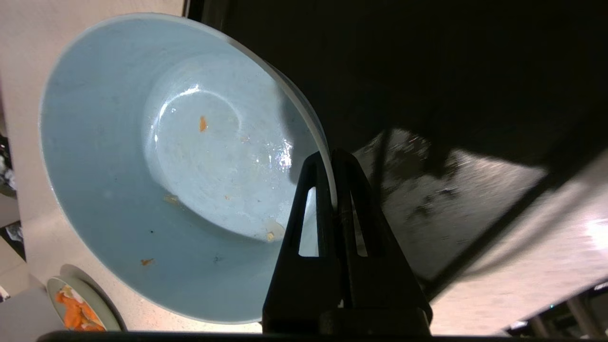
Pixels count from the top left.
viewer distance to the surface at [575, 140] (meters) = 0.15
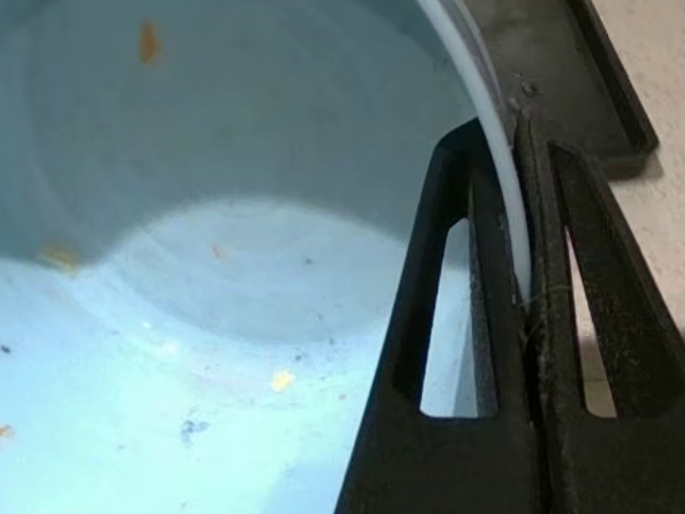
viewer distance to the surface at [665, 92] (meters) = 0.37
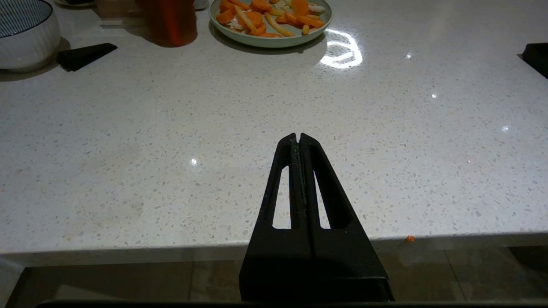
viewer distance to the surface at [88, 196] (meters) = 0.25
